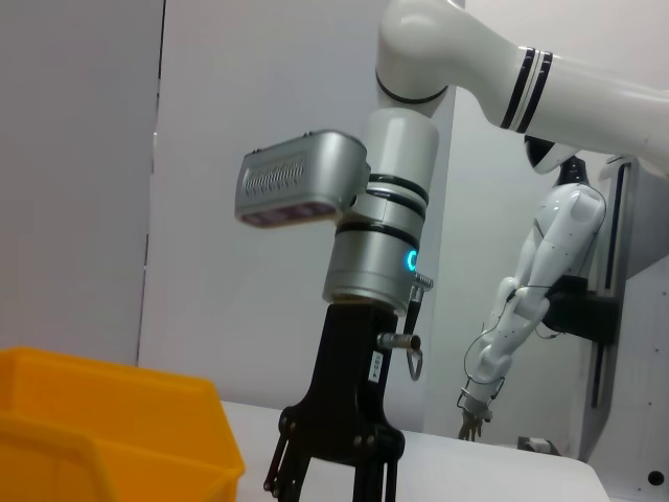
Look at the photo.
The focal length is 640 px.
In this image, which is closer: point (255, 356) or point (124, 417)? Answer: point (124, 417)
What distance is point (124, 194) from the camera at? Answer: roughly 85.2 cm
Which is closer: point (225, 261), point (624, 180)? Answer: point (225, 261)
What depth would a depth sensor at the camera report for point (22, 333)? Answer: roughly 66.7 cm
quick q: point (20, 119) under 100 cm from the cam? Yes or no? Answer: yes
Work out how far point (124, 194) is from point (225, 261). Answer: roughly 16.1 cm
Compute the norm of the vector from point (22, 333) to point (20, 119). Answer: roughly 21.8 cm
